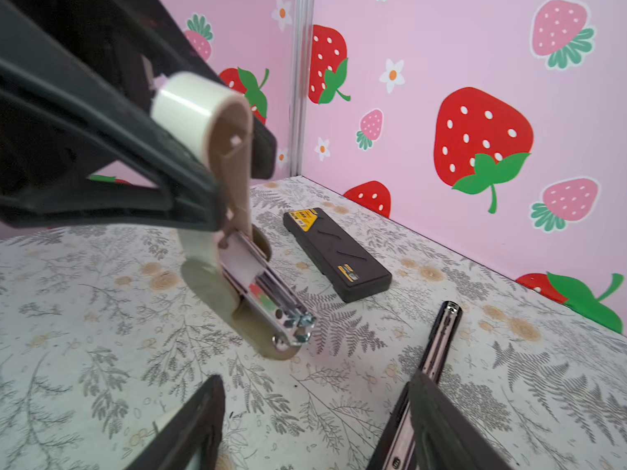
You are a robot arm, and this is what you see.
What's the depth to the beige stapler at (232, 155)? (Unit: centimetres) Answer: Approximately 7.6 cm.
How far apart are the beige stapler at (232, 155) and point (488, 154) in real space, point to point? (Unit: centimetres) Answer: About 56.9 cm apart.
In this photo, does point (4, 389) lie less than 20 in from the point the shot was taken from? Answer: Yes.
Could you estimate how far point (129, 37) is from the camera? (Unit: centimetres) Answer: It's 8.2 cm away.
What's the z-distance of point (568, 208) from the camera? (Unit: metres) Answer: 0.445 m.
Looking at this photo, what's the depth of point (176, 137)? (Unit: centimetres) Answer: 6.7 cm or so.
